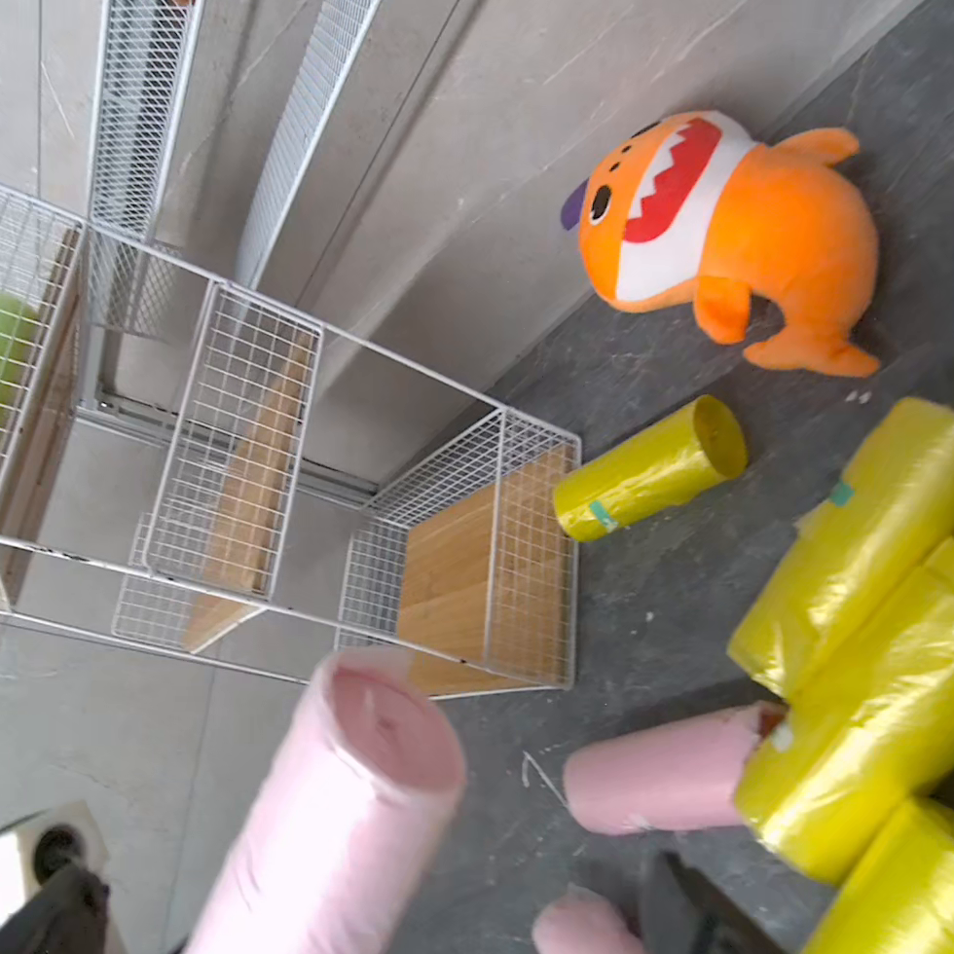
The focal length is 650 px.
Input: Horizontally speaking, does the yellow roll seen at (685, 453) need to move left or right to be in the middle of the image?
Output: Left.
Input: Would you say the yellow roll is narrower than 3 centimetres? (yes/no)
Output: No.
